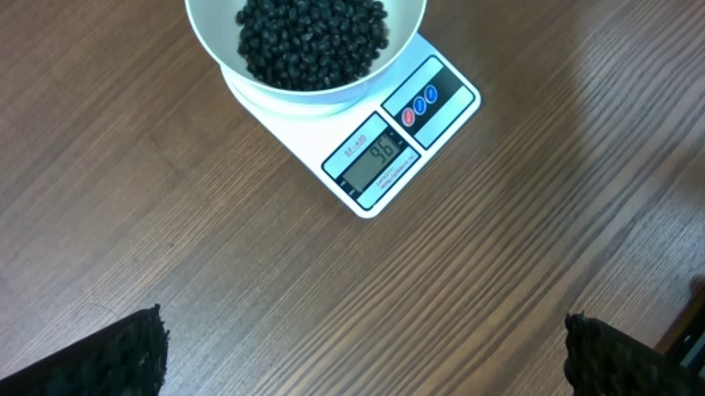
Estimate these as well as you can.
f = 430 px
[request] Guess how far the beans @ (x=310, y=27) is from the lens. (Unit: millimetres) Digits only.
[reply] 338
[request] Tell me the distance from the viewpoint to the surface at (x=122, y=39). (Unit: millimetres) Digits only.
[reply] 397
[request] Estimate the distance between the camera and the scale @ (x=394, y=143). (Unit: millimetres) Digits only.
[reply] 360
